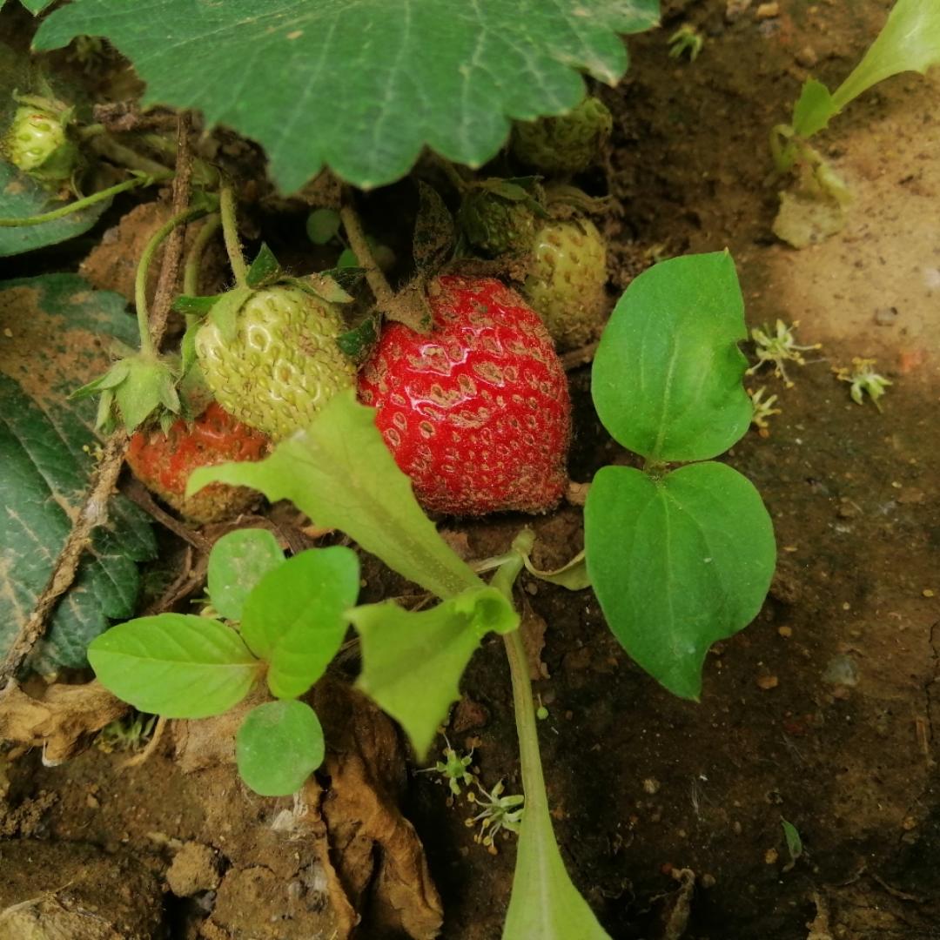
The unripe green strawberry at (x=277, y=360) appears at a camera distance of 166 mm.
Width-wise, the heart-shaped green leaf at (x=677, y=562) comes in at 26 mm.
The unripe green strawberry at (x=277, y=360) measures 19 mm across.
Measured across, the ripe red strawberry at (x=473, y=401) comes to 26 mm.
